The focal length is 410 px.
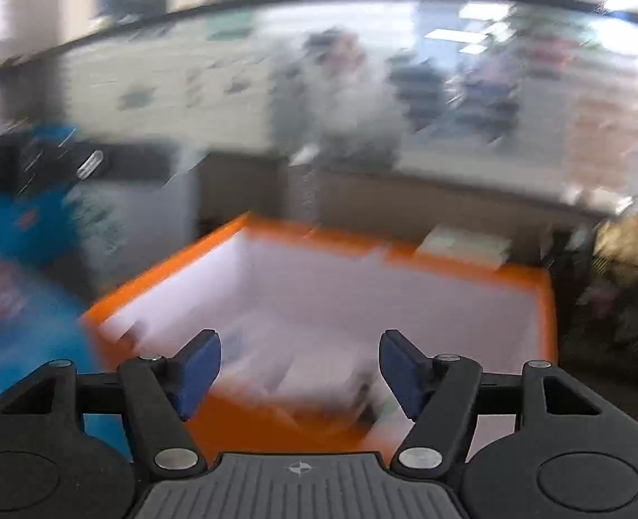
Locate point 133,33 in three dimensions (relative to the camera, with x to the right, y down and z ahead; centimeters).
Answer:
(-31.4, -38.3, 58.0)

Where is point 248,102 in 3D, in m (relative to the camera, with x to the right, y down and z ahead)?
(-0.095, -0.215, 0.536)

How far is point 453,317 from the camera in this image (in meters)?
0.345

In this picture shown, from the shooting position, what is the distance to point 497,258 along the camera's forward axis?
410 millimetres

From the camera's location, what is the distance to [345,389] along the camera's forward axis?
335 mm

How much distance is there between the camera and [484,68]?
1.249 ft

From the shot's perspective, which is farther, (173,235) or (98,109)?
(98,109)

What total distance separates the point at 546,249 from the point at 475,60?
208 mm

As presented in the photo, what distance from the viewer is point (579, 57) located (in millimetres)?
325

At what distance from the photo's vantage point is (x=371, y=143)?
18.85 inches

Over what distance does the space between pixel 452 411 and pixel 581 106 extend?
0.412 meters

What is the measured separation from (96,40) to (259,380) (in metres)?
0.698

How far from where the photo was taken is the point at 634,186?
1.135 ft

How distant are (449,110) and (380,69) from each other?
0.301 ft

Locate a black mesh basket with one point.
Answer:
[634,309]

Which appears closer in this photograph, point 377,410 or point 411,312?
point 377,410

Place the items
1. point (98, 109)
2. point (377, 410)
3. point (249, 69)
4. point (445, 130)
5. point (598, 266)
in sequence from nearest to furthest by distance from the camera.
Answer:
point (377, 410), point (598, 266), point (445, 130), point (249, 69), point (98, 109)

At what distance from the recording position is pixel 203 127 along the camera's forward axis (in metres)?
0.591
